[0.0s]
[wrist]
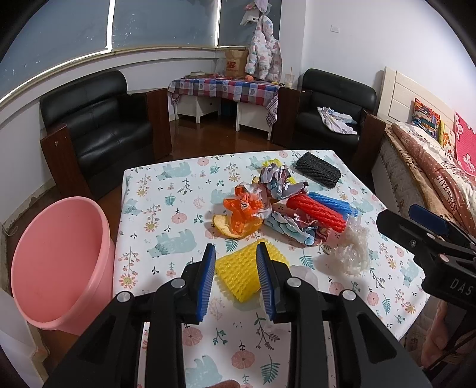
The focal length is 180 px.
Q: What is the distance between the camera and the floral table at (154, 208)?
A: 27.4 cm
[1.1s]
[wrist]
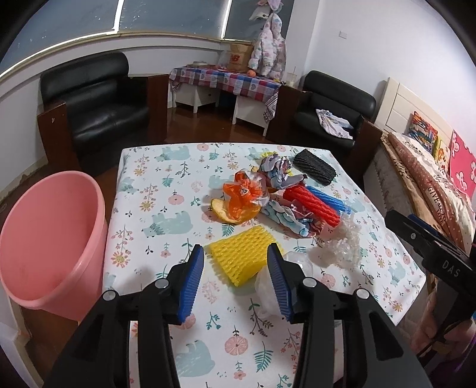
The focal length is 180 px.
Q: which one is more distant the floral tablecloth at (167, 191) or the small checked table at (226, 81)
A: The small checked table
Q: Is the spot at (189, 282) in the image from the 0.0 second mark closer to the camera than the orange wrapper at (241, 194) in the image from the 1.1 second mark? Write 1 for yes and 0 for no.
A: 1
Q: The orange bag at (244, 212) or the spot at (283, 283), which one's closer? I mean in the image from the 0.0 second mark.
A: The spot at (283, 283)
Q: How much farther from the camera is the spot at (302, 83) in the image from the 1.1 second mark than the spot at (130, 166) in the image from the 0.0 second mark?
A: 54.8 cm
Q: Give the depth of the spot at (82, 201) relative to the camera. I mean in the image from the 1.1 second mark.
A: 23.2 cm
